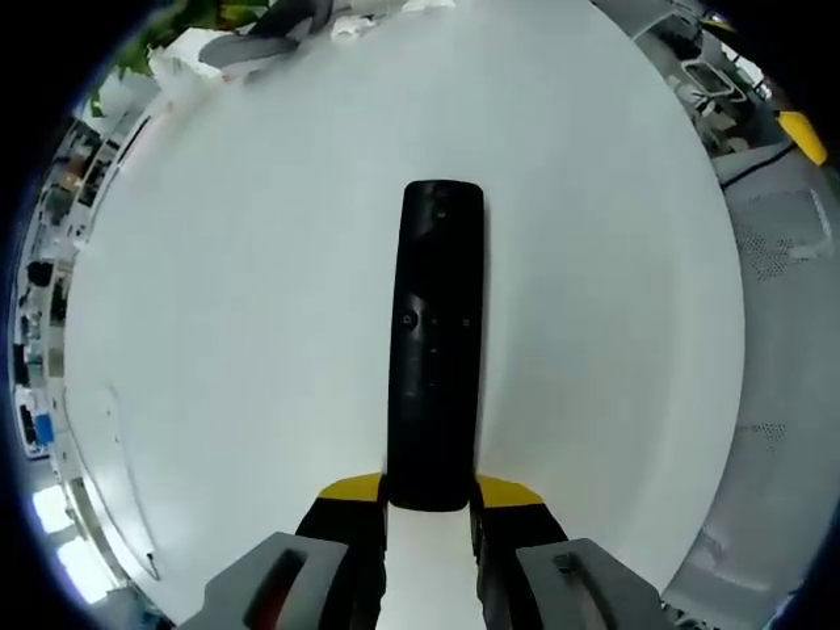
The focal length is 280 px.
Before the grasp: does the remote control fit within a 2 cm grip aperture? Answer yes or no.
no

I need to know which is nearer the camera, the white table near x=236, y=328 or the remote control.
the remote control

